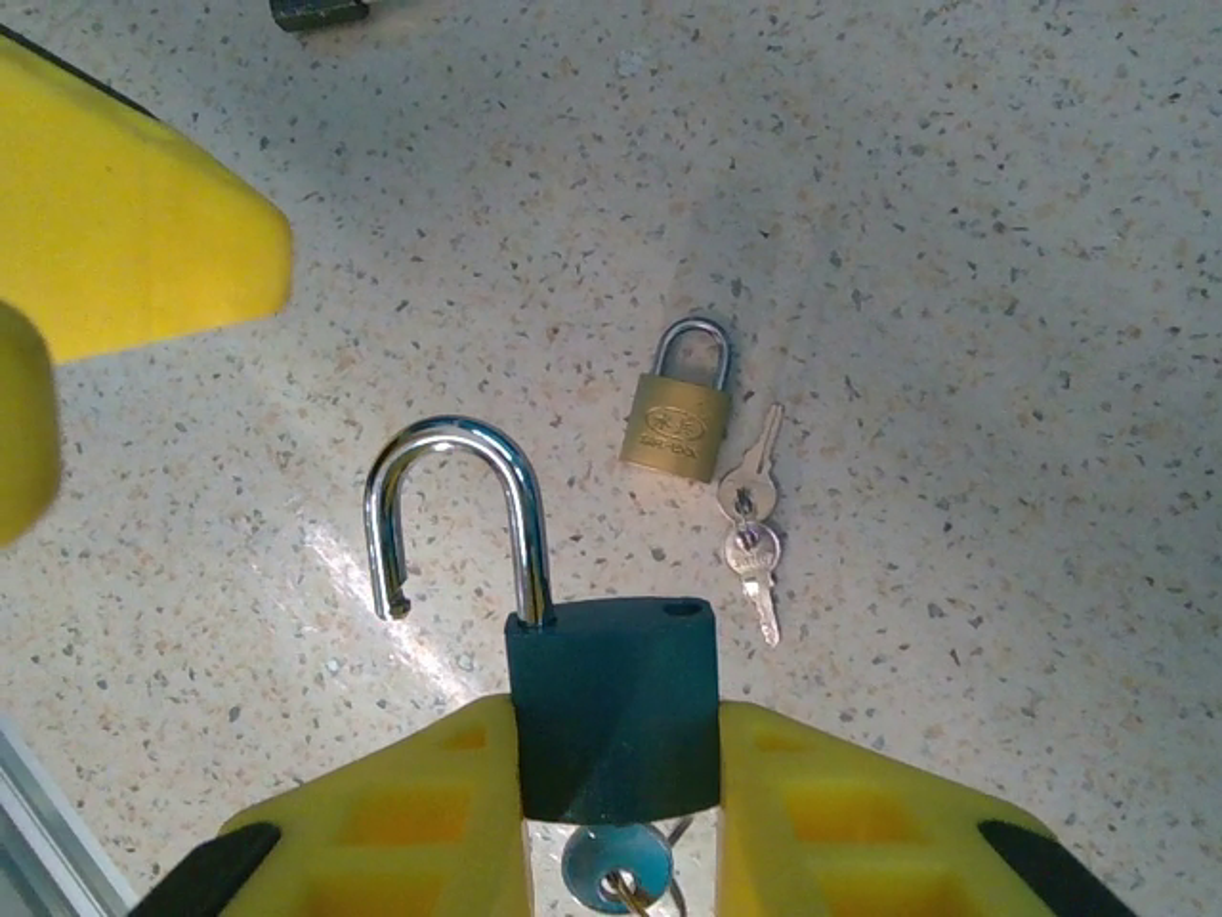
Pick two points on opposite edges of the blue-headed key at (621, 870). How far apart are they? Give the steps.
Physical span ≈ 1.4 cm
Endpoints: (562, 870), (673, 870)
Span in the image = 673 - 562 = 111 px
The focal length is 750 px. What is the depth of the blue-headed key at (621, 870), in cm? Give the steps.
Distance = focal length × physical span / span in the image = 750 × 1.4 / 111 = 9.5 cm
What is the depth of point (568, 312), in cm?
21.0
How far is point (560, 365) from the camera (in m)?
0.21
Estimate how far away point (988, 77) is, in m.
0.19
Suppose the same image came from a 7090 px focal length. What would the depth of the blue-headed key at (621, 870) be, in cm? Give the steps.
Distance = focal length × physical span / span in the image = 7090 × 1.4 / 111 = 89.4 cm
